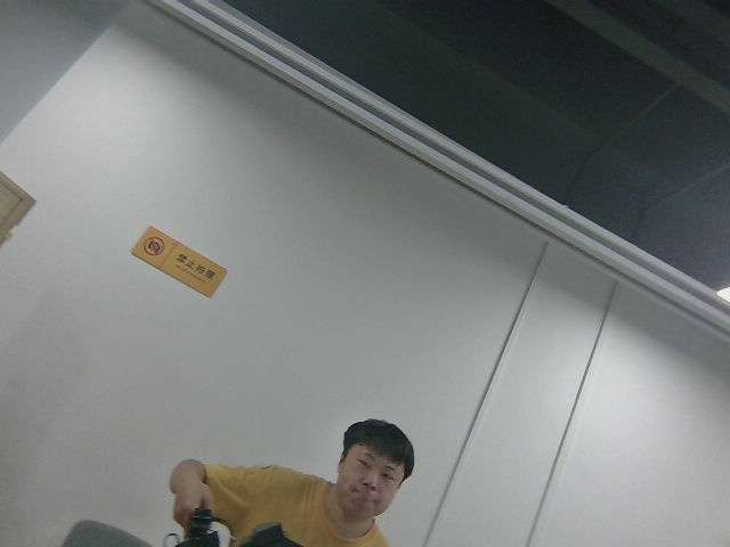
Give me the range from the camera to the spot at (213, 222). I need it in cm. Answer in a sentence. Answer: It's roughly 247 centimeters from the lens.
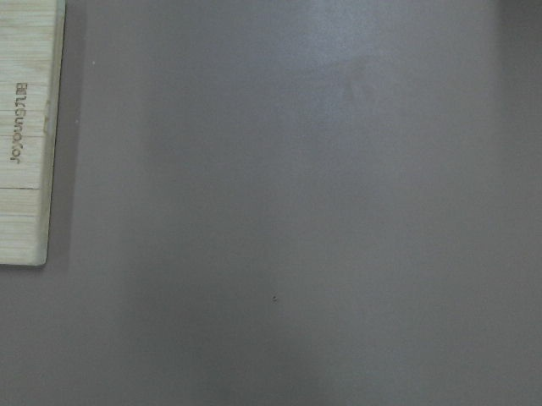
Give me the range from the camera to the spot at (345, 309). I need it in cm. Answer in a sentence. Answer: It's roughly 32 centimeters from the lens.
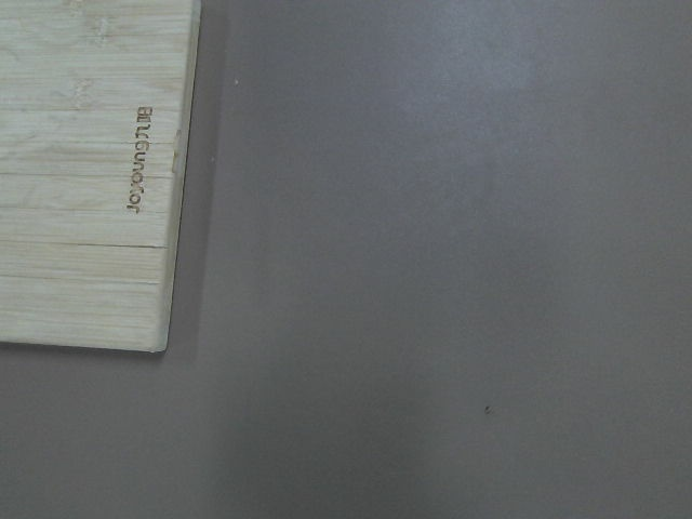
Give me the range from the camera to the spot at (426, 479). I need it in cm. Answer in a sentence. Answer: It's roughly 29 centimeters from the lens.
